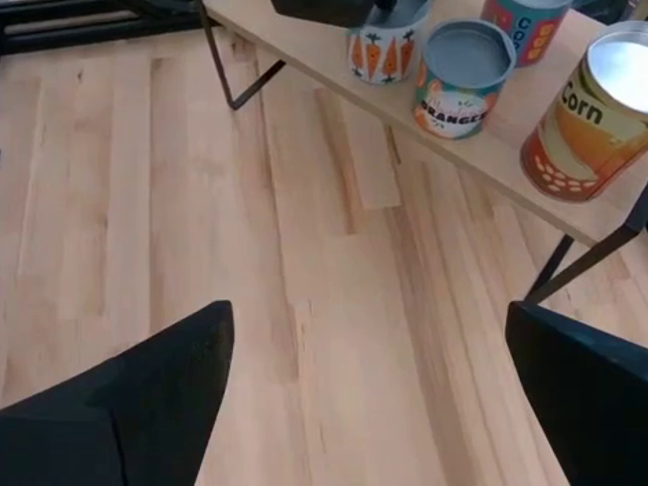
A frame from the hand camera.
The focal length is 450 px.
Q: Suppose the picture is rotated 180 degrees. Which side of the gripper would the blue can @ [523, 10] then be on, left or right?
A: left
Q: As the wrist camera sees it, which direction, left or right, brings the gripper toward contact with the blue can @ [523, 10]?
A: right
